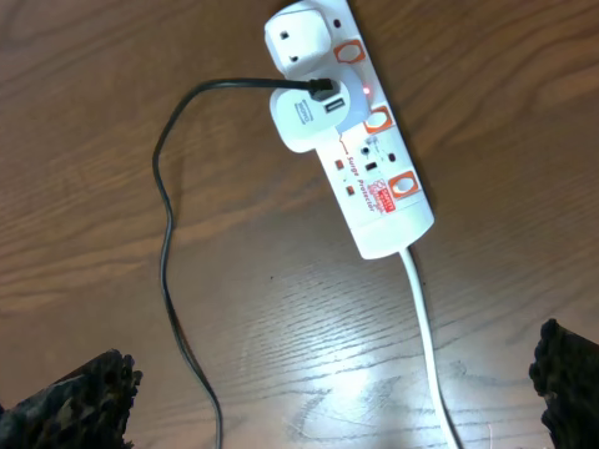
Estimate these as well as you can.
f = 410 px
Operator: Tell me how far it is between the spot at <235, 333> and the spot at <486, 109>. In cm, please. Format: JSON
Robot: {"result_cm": 29.8}
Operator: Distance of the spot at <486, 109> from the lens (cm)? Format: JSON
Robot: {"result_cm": 30.9}
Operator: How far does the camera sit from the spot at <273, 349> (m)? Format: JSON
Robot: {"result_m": 0.389}
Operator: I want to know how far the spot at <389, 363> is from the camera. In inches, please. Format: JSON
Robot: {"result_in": 14.4}
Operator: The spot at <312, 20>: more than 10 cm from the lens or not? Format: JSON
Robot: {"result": true}
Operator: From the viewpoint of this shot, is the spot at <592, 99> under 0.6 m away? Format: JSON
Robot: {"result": true}
